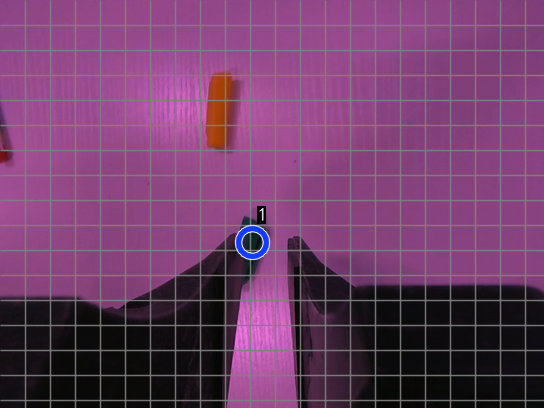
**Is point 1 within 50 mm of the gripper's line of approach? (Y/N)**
Y

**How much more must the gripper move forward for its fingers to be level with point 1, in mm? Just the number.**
17

